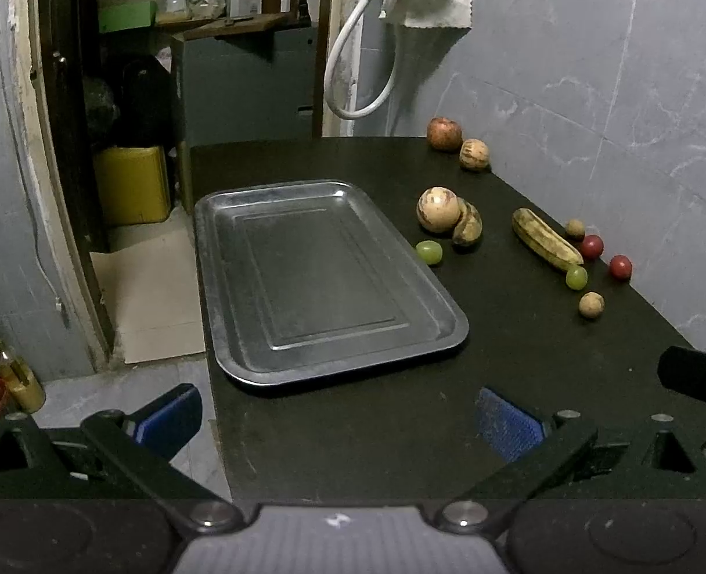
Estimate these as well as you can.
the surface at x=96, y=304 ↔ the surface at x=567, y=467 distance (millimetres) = 1300
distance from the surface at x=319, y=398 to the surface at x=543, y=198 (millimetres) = 474
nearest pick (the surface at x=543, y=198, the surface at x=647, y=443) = surface at x=647, y=443
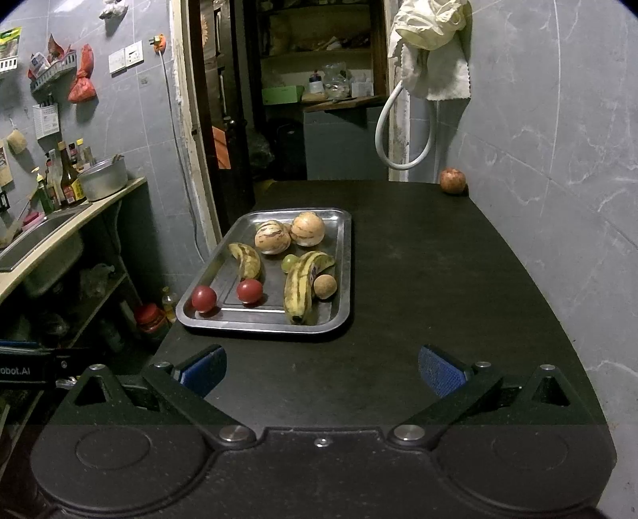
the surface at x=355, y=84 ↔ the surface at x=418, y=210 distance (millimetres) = 1690
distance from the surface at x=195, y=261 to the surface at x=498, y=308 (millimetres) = 1170
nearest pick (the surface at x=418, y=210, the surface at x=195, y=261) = surface at x=418, y=210
